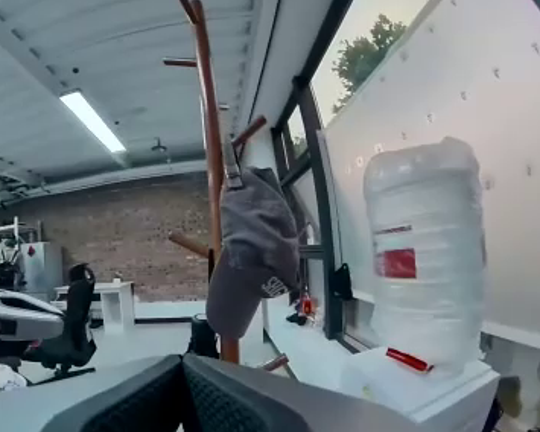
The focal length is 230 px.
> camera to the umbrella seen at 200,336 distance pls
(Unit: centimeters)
About 32.2 centimeters.
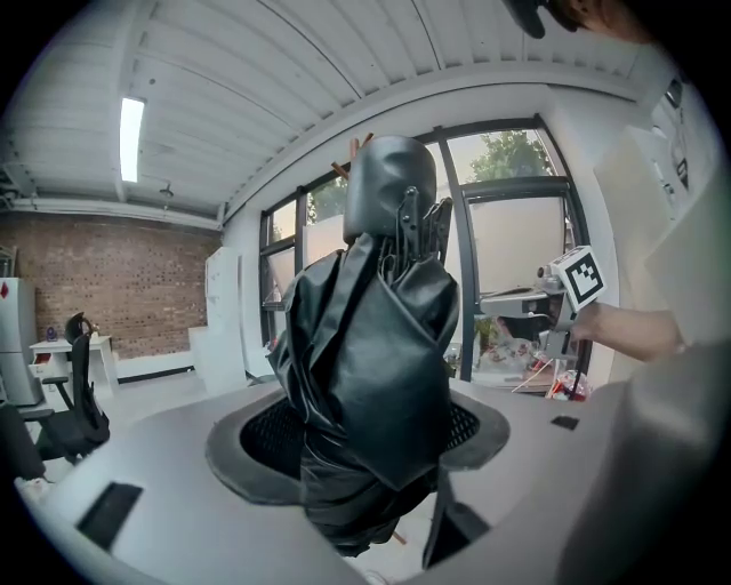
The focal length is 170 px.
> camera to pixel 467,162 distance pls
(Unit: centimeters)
About 108.2 centimeters.
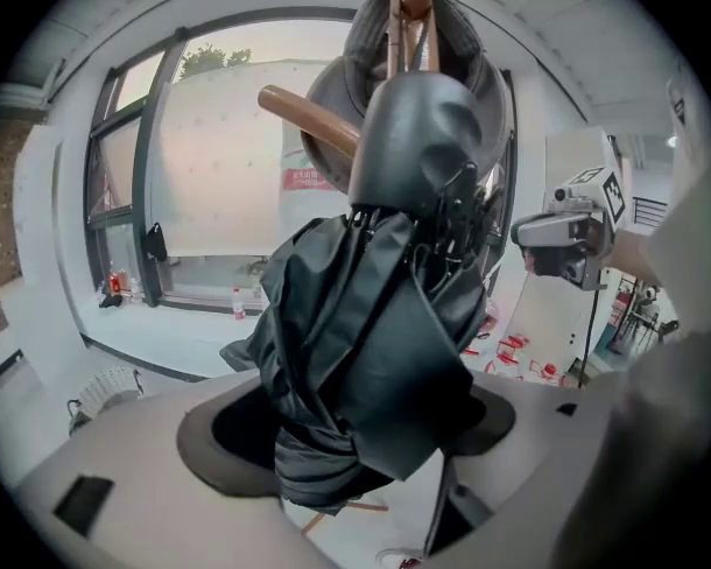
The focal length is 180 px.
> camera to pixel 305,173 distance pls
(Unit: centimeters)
About 37.1 centimeters.
